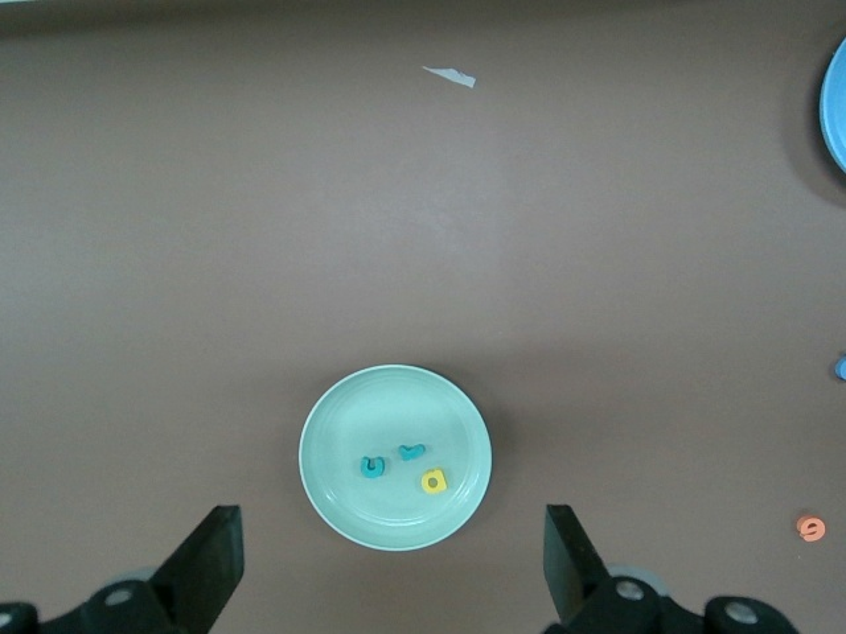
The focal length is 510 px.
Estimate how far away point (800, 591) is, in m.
0.55
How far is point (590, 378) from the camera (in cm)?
53.9
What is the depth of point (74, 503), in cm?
56.3
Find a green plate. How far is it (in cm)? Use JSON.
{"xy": [380, 410], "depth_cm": 54.3}
